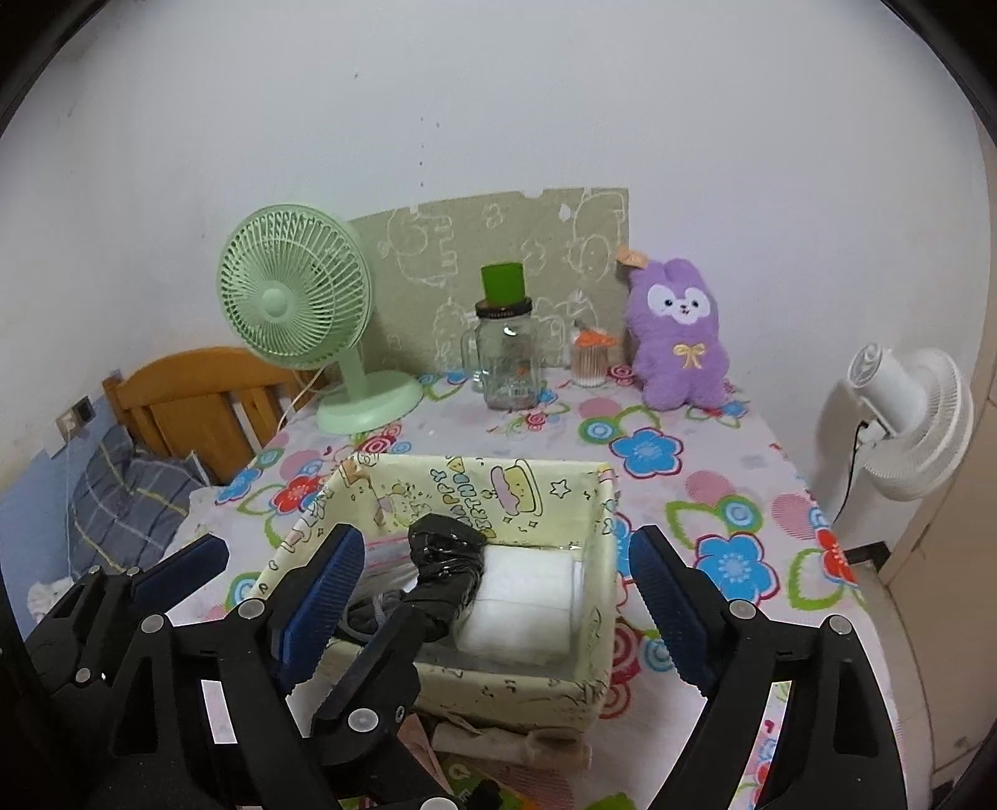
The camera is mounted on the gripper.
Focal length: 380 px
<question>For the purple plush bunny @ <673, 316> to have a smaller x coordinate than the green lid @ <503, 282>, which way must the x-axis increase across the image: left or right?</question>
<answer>left</answer>
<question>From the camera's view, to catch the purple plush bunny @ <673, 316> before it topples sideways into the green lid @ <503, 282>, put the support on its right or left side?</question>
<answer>left</answer>
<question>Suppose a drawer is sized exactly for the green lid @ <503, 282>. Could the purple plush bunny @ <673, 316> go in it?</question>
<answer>no</answer>
